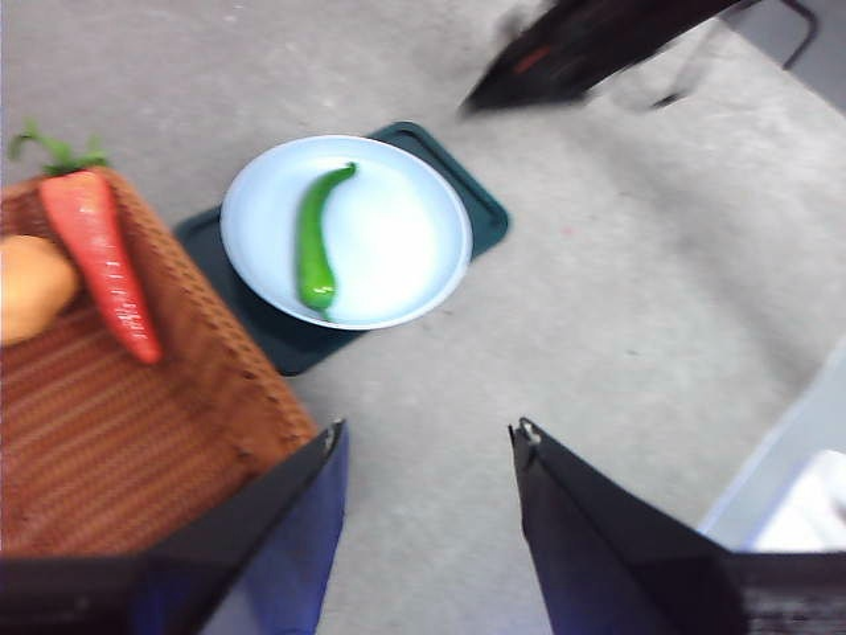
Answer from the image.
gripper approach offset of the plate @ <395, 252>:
390 mm
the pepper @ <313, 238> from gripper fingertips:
374 mm
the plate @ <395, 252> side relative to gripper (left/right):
Left
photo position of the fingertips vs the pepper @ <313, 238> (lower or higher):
Lower
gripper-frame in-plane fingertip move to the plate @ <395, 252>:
Left: 32 mm and down: 56 mm
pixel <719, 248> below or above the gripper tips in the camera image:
Above
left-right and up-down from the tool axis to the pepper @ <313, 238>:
Left: 96 mm and down: 37 mm
